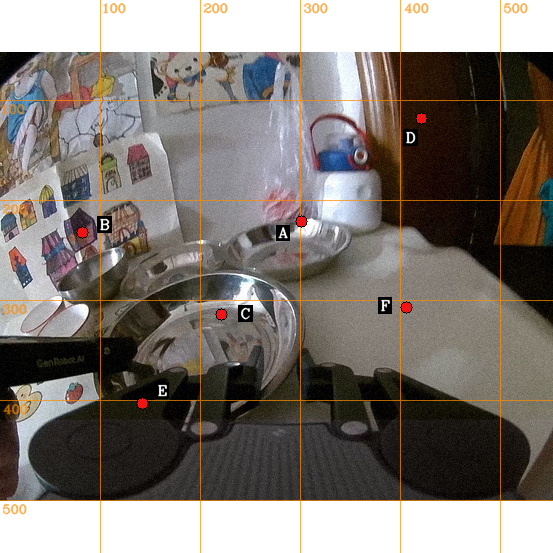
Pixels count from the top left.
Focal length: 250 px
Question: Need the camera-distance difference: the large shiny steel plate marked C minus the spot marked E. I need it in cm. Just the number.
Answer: 15.2

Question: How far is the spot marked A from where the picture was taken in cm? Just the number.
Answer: 37.1

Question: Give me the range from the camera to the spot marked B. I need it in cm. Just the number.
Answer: 32.9

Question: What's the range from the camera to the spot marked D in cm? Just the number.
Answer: 31.6

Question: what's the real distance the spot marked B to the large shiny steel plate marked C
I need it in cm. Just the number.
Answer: 32.8

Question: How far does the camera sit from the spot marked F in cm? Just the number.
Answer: 22.4

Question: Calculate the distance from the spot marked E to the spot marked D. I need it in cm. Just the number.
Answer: 50.7

